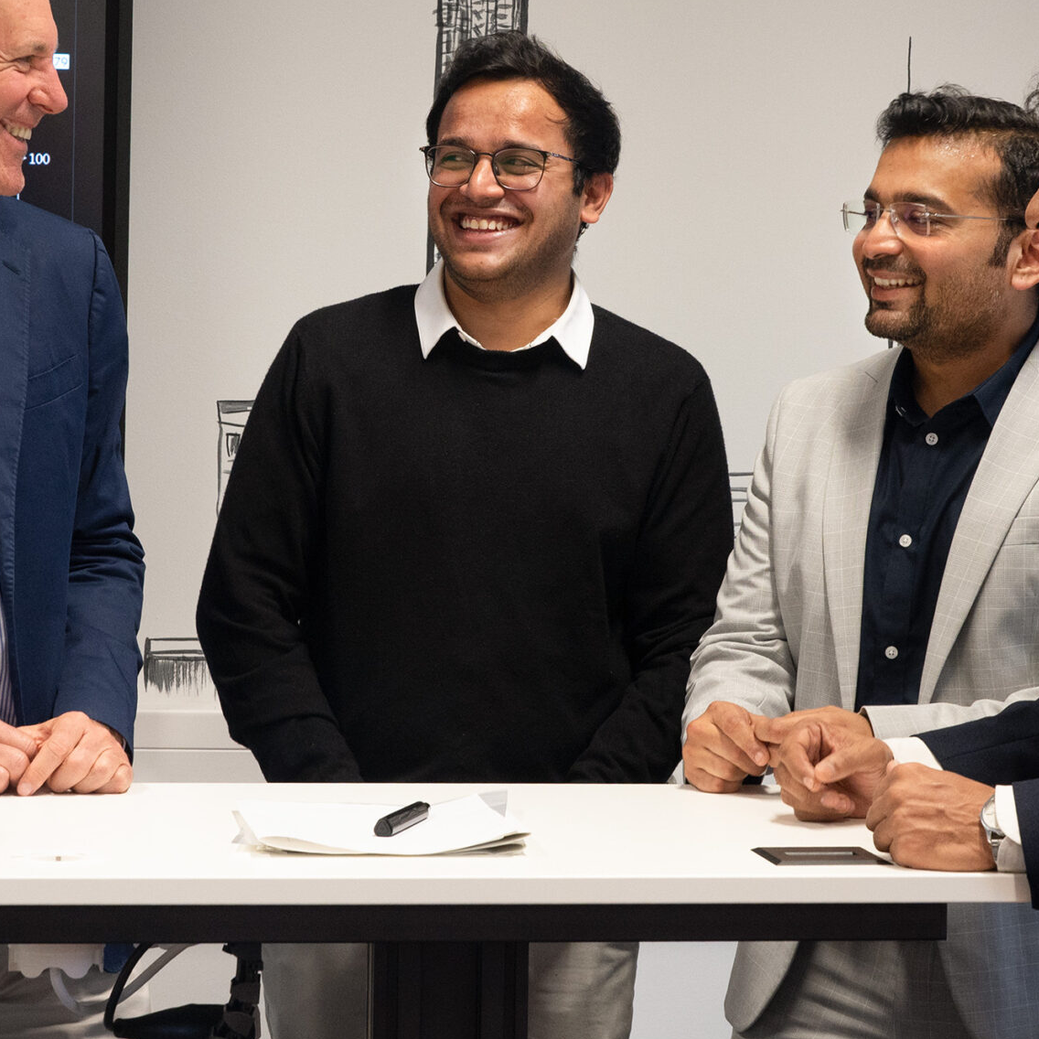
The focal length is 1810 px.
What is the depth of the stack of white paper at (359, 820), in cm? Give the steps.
Edge pixels: (242, 831), (516, 822)
Real size ≈ 27.3 cm
Apparent size = √((516 − 242)² + (831 − 822)²) = 274 px
Distance from the camera = focal length × real size ÷ apparent size = 1810 × 27.3 ÷ 274 = 180.3 cm
